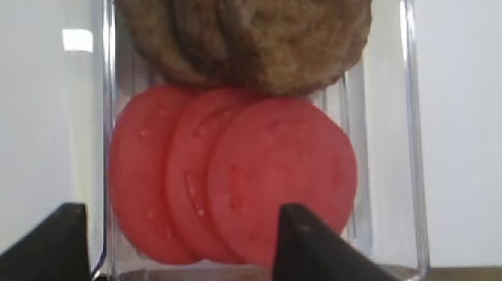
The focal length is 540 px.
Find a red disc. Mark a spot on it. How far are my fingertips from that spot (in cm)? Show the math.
Where the fingertips would meet: at (182, 243), depth ≈ 12.2 cm
Red disc: at (145, 122), depth ≈ 23.4 cm
Ahead = object depth − fingertip depth = 23.4 − 12.2 = 11.2 cm
Right of the fingertips ≈ -1.7 cm
Down from the fingertips ≈ -3.0 cm
Total distance = √(ahead² + right² + down²) = √(11.2² + (-1.7)² + (-3.0)²) = 11.7 cm
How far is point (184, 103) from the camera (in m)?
0.246
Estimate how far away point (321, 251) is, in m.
0.095
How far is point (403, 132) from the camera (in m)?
0.275
